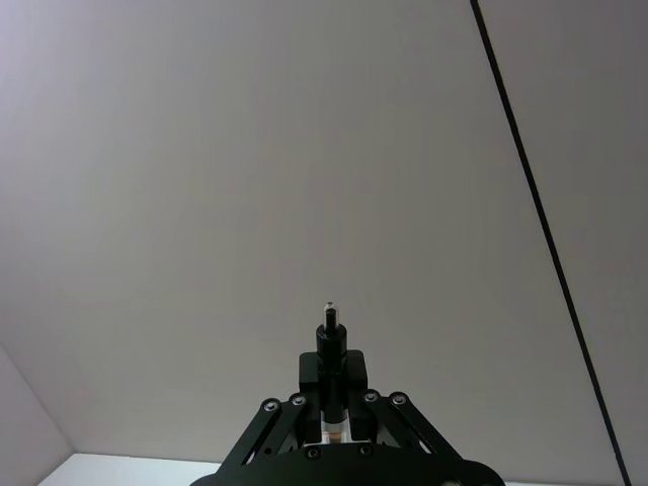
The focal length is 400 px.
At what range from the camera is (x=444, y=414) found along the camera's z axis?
0.39 meters

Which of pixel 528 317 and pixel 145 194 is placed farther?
pixel 145 194

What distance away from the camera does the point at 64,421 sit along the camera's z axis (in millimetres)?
806

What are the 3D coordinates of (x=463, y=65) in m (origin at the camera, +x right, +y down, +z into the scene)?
(0.093, -0.118, 0.261)

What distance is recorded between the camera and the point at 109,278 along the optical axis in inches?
20.83

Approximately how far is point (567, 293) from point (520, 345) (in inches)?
2.42

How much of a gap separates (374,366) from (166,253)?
0.874ft

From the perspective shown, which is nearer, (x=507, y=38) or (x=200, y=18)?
(x=507, y=38)

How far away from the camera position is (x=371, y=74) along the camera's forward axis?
0.944 feet

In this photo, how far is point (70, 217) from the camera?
0.51 m

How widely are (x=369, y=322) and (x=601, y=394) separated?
197 millimetres

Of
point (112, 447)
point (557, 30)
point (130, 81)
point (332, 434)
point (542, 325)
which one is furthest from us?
point (112, 447)

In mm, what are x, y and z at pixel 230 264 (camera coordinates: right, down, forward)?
(-98, 23, 429)

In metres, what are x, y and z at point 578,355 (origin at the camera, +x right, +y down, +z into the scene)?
(0.203, 0.089, 0.312)

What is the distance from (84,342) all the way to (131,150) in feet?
1.24

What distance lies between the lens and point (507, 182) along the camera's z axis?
0.921ft

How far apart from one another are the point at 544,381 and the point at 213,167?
1.154 ft

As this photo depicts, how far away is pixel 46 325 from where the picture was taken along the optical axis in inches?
26.09

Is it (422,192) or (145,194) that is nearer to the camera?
(422,192)

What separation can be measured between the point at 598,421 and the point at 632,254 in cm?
15.5

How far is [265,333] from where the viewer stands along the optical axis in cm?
45.2

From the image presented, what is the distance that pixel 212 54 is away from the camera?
0.33 metres

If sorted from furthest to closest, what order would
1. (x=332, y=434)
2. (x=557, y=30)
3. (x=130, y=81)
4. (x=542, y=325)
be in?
(x=130, y=81) → (x=542, y=325) → (x=557, y=30) → (x=332, y=434)
